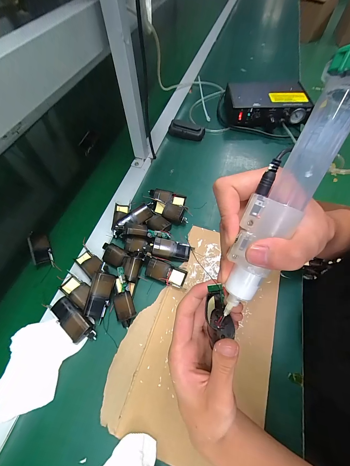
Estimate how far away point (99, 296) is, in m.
0.35
